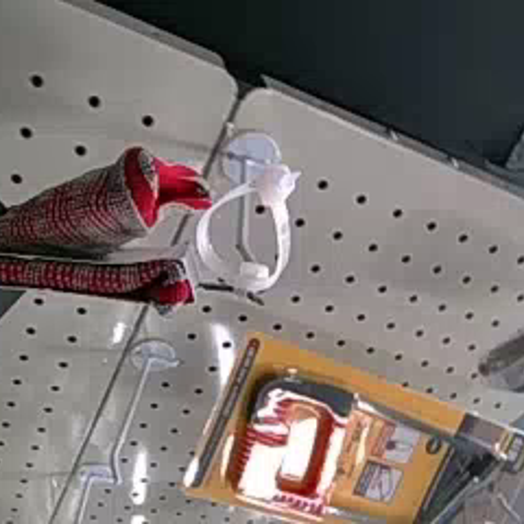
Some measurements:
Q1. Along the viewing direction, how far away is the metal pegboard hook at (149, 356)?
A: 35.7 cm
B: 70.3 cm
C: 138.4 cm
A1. A

